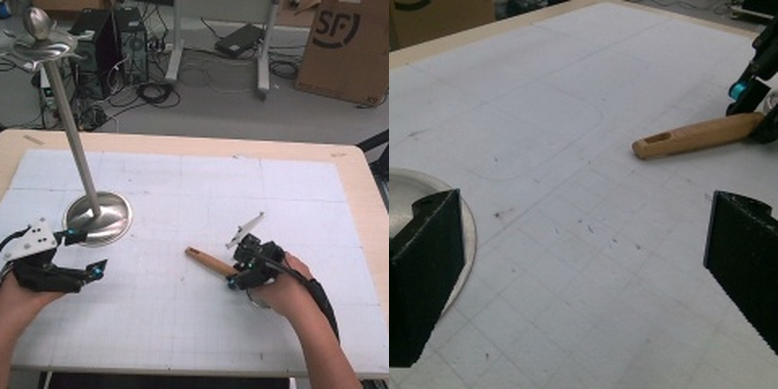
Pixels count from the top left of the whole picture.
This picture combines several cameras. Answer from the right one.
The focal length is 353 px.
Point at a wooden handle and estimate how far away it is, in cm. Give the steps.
Pixel: (697, 135)
Edge pixels: (696, 123), (701, 148)
Span in pixels = √((701 - 696)² + (148 - 123)²) = 25 px
True span ≈ 2.1 cm
Distance = focal length · true span / span in pixels = 353 · 2.1 / 25 = 29.7 cm
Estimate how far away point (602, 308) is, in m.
0.183
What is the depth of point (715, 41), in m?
0.496
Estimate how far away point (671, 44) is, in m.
0.477
